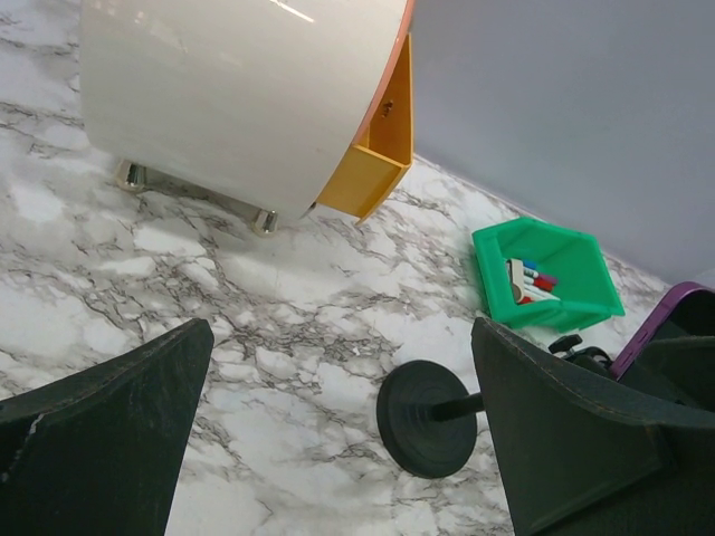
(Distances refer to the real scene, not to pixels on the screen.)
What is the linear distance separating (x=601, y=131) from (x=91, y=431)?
648 millimetres

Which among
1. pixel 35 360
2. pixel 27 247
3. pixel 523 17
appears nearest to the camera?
pixel 35 360

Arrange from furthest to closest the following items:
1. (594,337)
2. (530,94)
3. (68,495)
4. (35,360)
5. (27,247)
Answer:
1. (594,337)
2. (530,94)
3. (27,247)
4. (35,360)
5. (68,495)

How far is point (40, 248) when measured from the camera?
0.335 meters

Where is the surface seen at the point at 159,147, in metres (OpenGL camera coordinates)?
(-0.143, 0.089, -0.307)

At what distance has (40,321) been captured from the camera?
314 millimetres

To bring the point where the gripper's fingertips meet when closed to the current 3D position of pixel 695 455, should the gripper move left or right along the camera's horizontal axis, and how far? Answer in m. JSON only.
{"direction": "right", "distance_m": 0.046}

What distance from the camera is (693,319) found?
0.216 meters

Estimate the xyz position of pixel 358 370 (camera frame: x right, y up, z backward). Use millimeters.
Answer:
(-3, -93, -423)

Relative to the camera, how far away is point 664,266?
80.7 centimetres

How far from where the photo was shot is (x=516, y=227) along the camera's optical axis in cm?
54.5

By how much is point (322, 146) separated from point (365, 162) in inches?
1.34

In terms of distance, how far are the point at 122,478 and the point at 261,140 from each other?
238 millimetres

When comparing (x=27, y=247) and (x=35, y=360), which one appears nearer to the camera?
(x=35, y=360)

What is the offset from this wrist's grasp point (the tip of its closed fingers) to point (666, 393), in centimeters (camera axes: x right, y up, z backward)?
(14.5, -3.5, -4.6)

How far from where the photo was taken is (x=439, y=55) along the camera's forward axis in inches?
19.91

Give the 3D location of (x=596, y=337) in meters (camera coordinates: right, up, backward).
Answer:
(0.346, -0.095, -0.640)

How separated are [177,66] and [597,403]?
272mm

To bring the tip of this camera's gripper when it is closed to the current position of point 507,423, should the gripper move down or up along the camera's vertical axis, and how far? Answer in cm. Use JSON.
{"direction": "down", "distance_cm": 2.1}

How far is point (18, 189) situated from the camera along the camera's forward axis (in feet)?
1.134

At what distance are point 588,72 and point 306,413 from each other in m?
0.489

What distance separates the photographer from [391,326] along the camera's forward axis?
1.531 feet

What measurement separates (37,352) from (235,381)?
0.141 meters

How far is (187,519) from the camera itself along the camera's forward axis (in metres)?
0.305

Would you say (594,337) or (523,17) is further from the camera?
(594,337)

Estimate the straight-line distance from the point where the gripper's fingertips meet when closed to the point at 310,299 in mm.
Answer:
286

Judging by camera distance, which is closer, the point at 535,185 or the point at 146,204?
the point at 146,204
